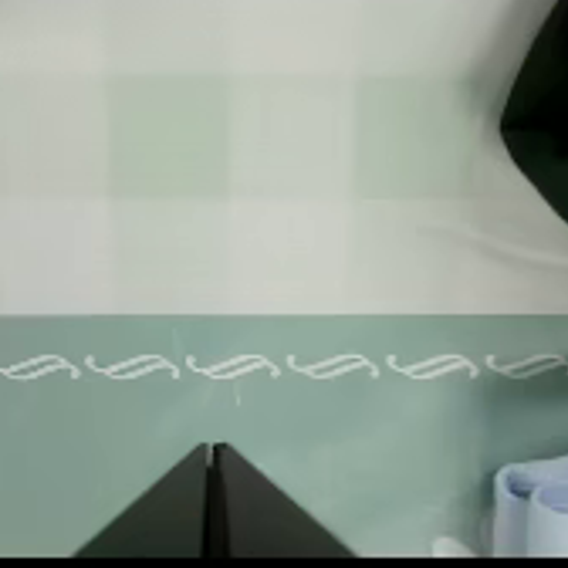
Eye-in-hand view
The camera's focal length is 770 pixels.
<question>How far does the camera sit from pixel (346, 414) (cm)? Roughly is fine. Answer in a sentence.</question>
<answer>The z-distance from the camera to pixel (346, 414) is 29 cm.</answer>
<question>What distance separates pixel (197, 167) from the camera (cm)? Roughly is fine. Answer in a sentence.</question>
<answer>From the viewpoint of this photo, pixel (197, 167) is 26 cm away.</answer>
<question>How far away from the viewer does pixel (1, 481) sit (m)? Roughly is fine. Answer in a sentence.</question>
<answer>The estimated depth of pixel (1, 481) from the camera is 0.28 m.</answer>
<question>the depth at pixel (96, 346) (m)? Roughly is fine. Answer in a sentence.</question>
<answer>In this image, the depth of pixel (96, 346) is roughly 0.27 m.</answer>
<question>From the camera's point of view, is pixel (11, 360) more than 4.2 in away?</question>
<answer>Yep.</answer>
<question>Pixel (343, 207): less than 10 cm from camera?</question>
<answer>Nope.</answer>
